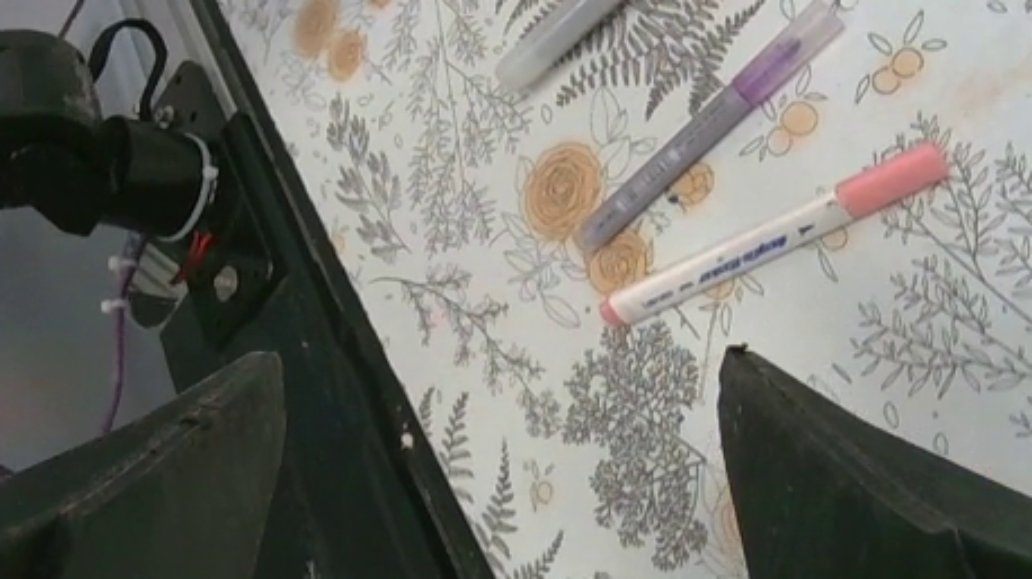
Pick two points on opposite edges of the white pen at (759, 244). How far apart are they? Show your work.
Physical size ≈ 12.1 cm
Edges: (604, 319), (943, 156)
Apparent size = √((943 - 604)² + (319 - 156)²) = 376 px
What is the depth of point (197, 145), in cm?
51.1
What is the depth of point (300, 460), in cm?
42.9
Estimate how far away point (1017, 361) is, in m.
0.238
